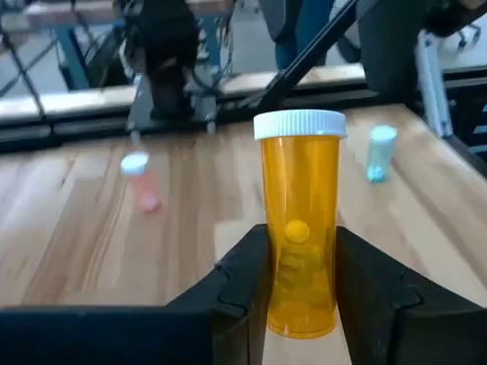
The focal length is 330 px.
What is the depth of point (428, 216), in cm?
33.5
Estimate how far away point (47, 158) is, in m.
0.437
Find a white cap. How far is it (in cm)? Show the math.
Location: (281, 123)
Endpoints: (254, 125), (345, 123)
Span in the image = sqrt((345 - 254)**2 + (125 - 123)**2) = 91 px
True span ~ 2.6 cm
Depth = focal length * true span / span in the image = 330 * 2.6 / 91 = 9.4 cm
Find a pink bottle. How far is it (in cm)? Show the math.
Location: (142, 178)
Endpoints: (131, 153), (151, 211)
Span in the image = sqrt((151 - 131)**2 + (211 - 153)**2) = 61 px
True span ~ 6.5 cm
Depth = focal length * true span / span in the image = 330 * 6.5 / 61 = 35.2 cm
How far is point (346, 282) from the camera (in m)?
0.088
